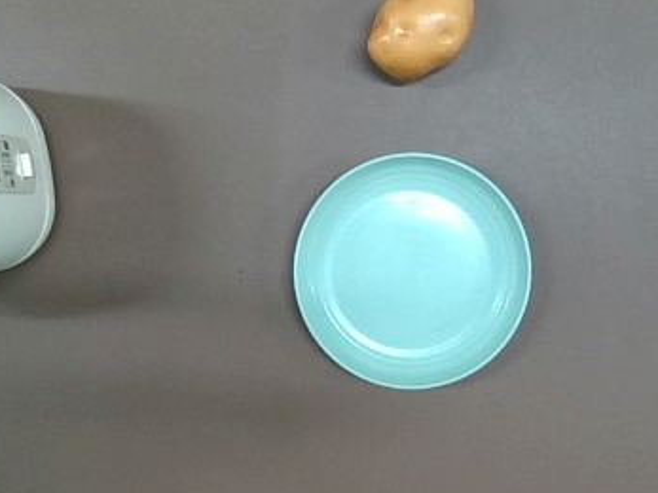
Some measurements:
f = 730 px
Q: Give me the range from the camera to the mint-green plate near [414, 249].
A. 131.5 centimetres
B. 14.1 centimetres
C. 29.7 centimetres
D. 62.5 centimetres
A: D
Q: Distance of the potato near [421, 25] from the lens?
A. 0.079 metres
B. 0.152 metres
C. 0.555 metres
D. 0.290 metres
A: C
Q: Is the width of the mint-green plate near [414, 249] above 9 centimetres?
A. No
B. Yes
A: B
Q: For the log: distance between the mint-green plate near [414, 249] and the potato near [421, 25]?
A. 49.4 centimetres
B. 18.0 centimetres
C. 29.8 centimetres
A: B
